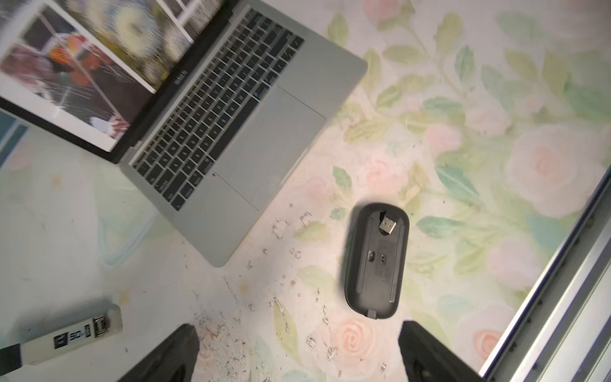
In the wrist camera view, aligning the jaws with the silver-grey laptop takes a move of 1.8 inches to the left and 0.9 inches up.
Aligning the TCP with the black mouse requires a shift to the right.
Relative to the gripper, the wireless mouse receiver is on the right.
The fingertips would come level with the wireless mouse receiver after a forward move of 5.2 inches.
